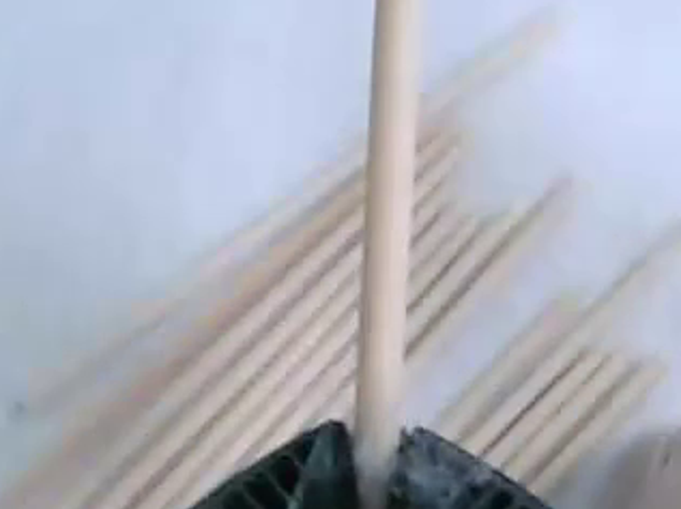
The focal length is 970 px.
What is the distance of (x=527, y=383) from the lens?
0.264 m

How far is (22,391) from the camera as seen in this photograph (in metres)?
0.264

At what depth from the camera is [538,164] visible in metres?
0.289

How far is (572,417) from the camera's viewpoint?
260mm

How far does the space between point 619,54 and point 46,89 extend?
173 mm

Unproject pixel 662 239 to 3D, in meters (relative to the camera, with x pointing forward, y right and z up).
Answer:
(0.280, 0.095, 0.005)

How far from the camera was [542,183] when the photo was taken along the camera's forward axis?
11.30 inches

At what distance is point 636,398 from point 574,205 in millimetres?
61

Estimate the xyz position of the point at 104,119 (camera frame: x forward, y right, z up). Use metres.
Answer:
(0.295, -0.068, 0.039)

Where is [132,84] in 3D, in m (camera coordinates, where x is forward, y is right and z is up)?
(0.299, -0.061, 0.050)

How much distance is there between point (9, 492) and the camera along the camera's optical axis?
9.97 inches

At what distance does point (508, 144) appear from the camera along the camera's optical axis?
0.956 feet

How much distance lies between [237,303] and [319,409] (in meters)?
0.038

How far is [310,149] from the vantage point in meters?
0.291

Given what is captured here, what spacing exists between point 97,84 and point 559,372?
0.522ft

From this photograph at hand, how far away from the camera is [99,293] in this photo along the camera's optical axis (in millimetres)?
275

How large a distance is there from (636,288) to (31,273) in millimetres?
170

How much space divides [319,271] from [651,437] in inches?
4.08
